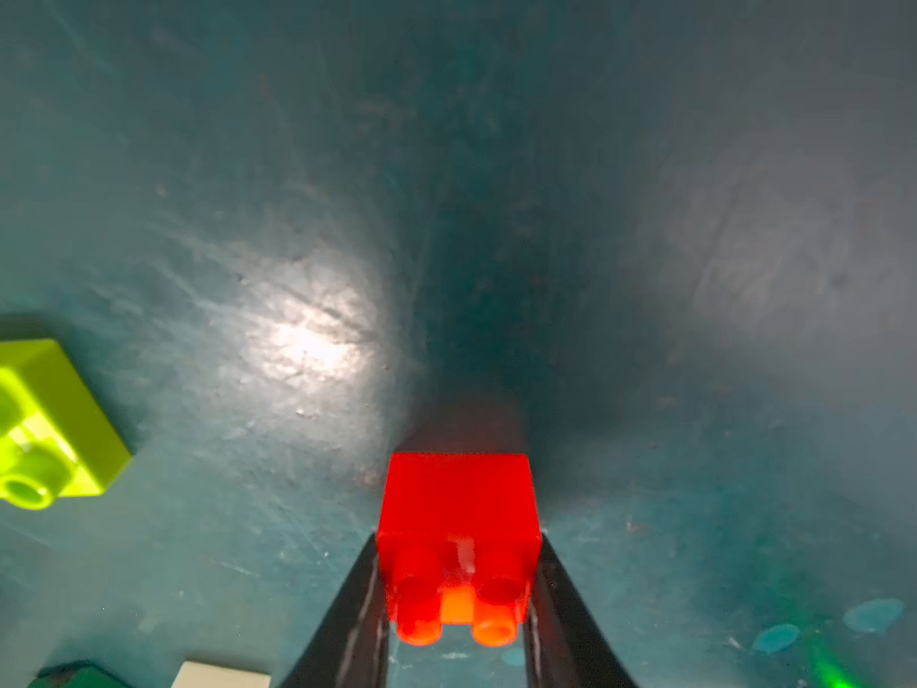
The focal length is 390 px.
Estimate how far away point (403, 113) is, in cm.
5.9
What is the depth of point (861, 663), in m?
0.135
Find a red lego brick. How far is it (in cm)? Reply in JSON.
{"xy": [459, 534], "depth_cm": 7.2}
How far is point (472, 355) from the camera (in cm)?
8.0
